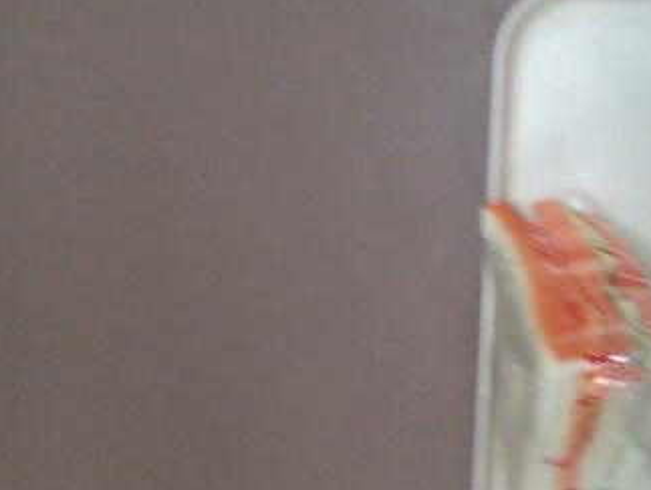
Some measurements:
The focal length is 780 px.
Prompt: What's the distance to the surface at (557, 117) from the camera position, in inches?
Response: 12.8 in.

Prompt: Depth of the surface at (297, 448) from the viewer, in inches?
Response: 15.2 in.

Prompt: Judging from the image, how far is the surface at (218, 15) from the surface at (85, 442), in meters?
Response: 0.231 m.

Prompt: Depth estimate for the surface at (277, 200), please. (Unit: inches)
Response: 14.9 in.

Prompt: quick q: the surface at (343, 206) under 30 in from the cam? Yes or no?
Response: Yes.

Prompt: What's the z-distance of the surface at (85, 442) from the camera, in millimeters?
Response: 431 mm.

